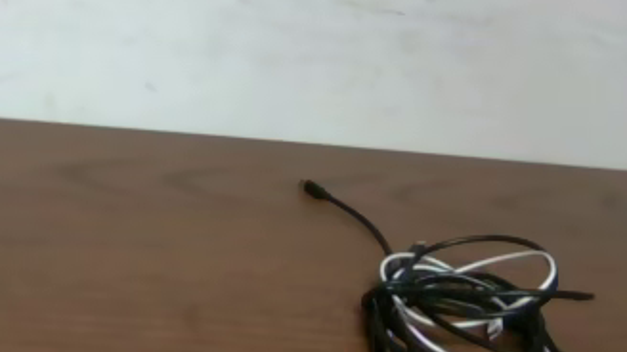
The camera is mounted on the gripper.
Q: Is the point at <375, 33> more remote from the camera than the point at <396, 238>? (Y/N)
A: Y.
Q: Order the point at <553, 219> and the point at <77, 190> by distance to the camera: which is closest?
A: The point at <77, 190>.
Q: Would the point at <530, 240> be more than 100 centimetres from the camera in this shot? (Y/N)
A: N.
